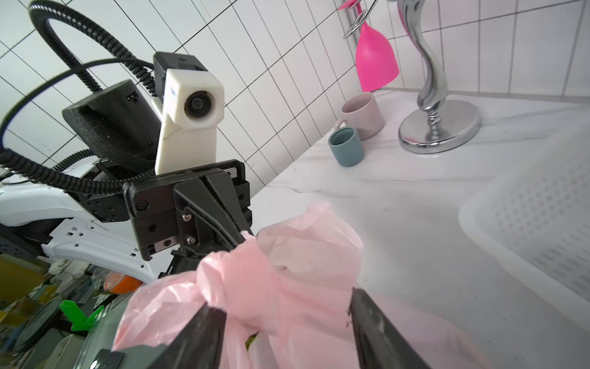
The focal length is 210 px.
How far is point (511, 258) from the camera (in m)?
0.192
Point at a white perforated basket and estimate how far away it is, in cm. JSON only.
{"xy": [525, 218], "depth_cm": 24.6}
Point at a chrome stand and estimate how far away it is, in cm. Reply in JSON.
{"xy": [439, 127], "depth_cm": 44.1}
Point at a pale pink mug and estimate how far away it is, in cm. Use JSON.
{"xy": [361, 113], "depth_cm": 53.9}
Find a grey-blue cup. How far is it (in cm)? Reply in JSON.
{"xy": [347, 150], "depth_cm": 51.2}
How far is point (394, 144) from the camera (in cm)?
51.5
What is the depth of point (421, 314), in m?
0.276
